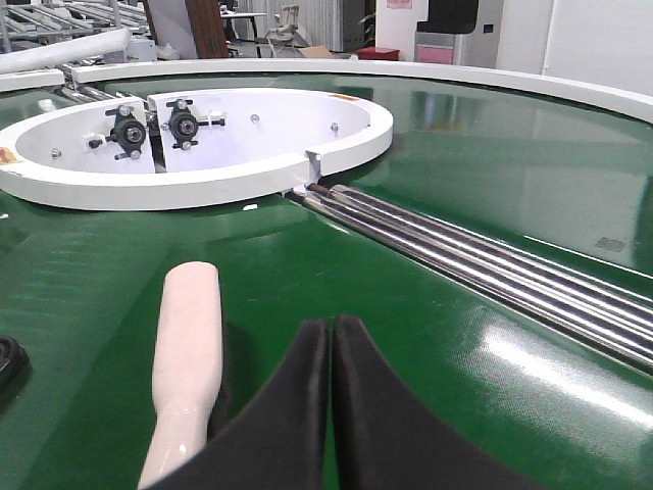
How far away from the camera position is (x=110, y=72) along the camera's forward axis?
146.7 centimetres

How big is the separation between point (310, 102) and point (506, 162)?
0.470m

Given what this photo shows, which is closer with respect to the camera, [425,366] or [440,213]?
[425,366]

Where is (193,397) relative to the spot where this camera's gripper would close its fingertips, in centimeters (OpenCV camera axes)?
(-6.6, 5.3, 12.6)

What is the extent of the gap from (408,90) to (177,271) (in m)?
1.101

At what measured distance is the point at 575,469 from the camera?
27.5 cm

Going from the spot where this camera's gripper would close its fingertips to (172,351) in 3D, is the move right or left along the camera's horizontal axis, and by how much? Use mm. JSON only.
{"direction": "left", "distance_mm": 88}

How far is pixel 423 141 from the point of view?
2.906ft

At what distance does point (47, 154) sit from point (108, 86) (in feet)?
2.068

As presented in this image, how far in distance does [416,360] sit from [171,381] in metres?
0.173

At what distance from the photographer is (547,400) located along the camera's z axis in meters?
0.320

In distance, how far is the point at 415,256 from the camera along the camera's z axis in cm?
49.6

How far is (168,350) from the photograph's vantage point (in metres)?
0.285

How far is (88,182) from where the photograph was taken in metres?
0.593

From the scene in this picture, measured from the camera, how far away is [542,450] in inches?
11.28

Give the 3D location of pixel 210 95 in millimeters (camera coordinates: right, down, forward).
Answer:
(-258, -289, 1100)

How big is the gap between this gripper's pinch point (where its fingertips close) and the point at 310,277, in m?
0.345

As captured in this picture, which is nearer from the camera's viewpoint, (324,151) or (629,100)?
(324,151)

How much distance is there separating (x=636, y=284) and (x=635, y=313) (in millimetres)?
51

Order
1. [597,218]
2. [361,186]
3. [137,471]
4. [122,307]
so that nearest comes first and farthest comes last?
[137,471], [122,307], [597,218], [361,186]

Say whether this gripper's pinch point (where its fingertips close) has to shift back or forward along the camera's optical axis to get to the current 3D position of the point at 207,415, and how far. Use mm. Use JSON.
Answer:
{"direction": "forward", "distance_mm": 129}

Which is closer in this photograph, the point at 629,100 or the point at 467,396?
the point at 467,396

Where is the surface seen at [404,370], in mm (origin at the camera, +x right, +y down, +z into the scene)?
(52, 98, 350)

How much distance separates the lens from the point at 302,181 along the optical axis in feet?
2.155

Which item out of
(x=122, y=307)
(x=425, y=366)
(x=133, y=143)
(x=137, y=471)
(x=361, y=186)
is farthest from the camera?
(x=133, y=143)

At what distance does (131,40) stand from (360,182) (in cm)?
151.1

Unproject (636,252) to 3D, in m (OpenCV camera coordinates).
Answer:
(0.299, 0.024, 0.496)
